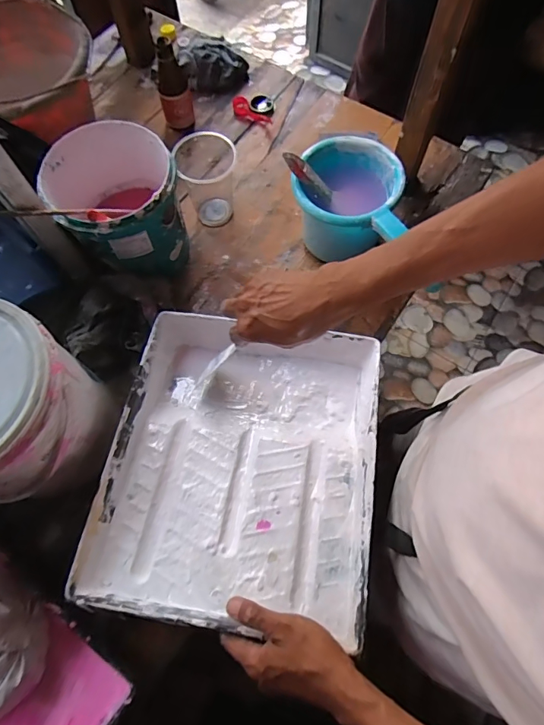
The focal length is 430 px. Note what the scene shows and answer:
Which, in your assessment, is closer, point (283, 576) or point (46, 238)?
point (283, 576)

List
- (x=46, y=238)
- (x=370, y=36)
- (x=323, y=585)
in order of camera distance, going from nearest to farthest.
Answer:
(x=323, y=585) → (x=46, y=238) → (x=370, y=36)

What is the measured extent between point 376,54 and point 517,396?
1296mm

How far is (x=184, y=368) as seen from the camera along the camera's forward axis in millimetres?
607

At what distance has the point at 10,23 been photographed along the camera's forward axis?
665mm

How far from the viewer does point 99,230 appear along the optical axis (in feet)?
1.683

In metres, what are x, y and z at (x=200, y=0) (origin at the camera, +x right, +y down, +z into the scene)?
(-0.349, -1.779, 2.123)

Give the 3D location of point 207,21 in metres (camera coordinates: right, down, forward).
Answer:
(-0.325, -1.723, 2.184)

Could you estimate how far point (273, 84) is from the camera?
0.823m

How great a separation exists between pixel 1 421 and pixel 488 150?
1.985 metres

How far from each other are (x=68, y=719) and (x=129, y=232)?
0.546 m

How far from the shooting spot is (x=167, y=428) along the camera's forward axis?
54.5 centimetres

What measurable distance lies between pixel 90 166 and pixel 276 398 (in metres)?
0.409

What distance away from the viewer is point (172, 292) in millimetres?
641

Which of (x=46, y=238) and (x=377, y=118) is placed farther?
(x=377, y=118)

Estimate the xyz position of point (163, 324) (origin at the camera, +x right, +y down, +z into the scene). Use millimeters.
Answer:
(-144, -51, 573)

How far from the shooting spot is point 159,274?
2.082 ft

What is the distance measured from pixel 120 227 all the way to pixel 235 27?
2.298 meters

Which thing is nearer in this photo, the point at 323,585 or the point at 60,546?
the point at 323,585

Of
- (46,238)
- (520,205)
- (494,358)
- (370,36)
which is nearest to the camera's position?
(520,205)

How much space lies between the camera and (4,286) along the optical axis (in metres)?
0.608

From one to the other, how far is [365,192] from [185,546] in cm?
51.9

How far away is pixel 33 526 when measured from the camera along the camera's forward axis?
1.750 ft
